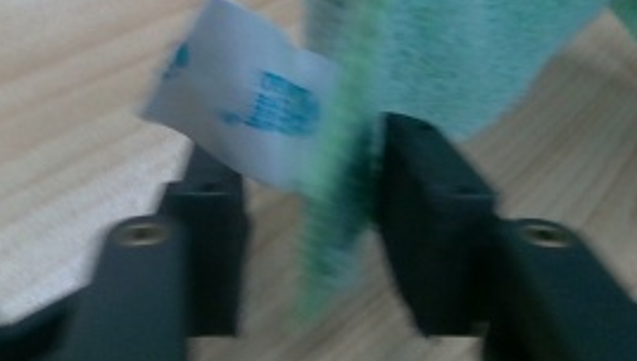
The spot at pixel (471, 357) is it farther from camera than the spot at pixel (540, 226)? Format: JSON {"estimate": true}
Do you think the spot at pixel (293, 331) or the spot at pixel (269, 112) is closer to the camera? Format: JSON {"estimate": "spot at pixel (269, 112)"}
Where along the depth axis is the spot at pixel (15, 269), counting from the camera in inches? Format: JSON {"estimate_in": 4.2}
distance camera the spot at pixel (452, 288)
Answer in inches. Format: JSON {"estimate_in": 3.1}
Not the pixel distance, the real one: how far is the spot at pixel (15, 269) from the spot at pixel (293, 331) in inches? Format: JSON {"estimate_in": 2.4}
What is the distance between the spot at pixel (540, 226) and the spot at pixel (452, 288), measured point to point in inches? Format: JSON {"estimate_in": 0.6}
